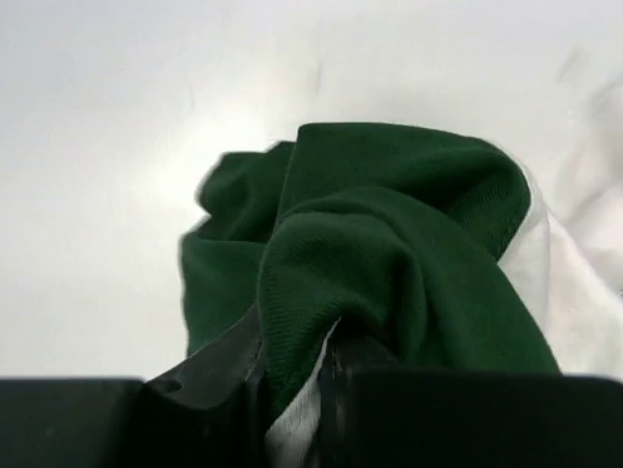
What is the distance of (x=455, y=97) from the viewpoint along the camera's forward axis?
333 millimetres

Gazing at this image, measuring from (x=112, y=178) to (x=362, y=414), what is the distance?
13.24 inches

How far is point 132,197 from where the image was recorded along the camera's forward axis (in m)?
0.334

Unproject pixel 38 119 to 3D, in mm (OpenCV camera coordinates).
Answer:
(-189, -79, 341)

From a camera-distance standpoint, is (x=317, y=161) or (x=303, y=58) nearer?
(x=317, y=161)

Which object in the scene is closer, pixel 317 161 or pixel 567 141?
pixel 317 161

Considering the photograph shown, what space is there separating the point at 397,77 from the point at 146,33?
0.178 meters

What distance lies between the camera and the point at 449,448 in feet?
0.101

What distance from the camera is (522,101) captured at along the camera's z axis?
33.2 centimetres

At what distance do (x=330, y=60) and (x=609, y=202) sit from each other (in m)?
0.211

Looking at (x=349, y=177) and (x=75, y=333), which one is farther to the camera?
(x=75, y=333)

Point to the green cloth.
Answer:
(390, 232)

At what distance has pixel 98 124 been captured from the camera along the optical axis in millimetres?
339

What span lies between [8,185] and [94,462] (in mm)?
361

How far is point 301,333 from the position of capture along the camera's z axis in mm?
90

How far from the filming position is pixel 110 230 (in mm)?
332

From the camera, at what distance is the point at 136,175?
33.5 cm

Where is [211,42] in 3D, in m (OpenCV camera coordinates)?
(-0.070, -0.133, 0.342)
